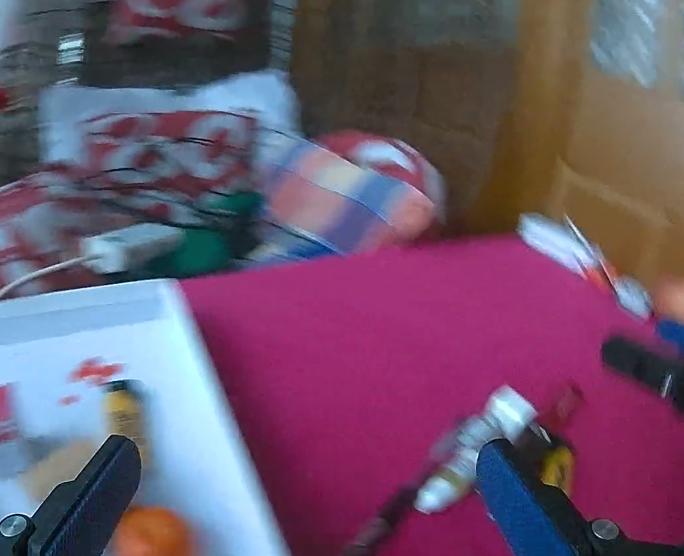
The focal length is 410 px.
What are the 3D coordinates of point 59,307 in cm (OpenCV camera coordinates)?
(-24.0, 1.8, 28.6)

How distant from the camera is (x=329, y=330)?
36.9cm

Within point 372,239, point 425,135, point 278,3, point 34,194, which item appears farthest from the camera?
point 278,3

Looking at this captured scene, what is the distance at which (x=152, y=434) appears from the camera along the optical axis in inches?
8.91

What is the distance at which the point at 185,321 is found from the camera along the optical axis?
0.924ft

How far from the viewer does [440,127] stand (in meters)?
0.73

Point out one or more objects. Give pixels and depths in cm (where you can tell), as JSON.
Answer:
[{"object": "cushions", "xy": [162, 158], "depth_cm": 71.5}, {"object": "white bottle", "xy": [472, 448]}, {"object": "orange ball", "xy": [155, 544], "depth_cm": 13.8}, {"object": "white tray", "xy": [208, 362]}, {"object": "yellow tube", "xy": [125, 418], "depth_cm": 21.7}, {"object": "magenta tablecloth", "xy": [379, 329], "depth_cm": 38.0}]

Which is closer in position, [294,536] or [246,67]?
[294,536]

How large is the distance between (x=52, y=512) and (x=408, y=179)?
55.8cm

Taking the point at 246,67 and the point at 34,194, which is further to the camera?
the point at 246,67

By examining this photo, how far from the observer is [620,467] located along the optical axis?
250 millimetres

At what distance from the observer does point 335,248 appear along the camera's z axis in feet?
1.88

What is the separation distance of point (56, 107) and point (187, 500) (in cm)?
82.6

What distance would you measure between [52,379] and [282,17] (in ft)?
4.29

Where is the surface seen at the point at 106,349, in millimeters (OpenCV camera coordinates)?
(-193, 55, 291)

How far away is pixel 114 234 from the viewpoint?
41.2 cm

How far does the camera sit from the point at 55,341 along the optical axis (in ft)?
0.93

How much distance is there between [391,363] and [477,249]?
0.34 meters
